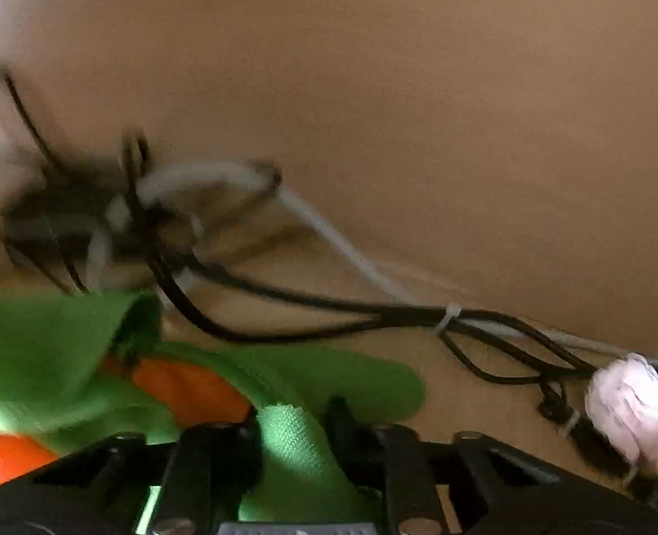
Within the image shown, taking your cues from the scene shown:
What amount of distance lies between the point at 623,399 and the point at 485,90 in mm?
180

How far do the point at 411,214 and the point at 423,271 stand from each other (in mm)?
39

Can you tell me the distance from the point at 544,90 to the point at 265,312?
0.206m

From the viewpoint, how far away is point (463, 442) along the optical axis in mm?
84

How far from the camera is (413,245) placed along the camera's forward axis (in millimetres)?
245

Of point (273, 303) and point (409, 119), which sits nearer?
point (409, 119)

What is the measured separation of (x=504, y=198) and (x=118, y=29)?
24.0cm

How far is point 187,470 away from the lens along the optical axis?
6.9cm

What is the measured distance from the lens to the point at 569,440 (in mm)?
212

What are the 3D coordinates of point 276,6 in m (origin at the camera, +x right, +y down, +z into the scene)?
(-0.023, -0.129, 0.179)

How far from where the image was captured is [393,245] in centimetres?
24.9

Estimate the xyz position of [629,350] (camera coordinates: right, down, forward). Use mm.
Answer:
(216, 53, 242)

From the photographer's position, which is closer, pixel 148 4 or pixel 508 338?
pixel 148 4

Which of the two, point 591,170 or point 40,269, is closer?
point 591,170

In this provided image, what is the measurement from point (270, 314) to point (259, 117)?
0.120 metres

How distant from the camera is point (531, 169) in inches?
7.81

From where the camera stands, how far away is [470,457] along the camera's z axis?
77mm

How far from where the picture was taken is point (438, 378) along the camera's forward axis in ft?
0.794

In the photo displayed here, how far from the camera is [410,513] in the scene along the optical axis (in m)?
0.059

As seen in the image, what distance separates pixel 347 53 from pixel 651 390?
0.822 ft

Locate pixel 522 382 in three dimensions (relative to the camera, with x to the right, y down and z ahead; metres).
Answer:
(0.123, 0.069, 0.239)
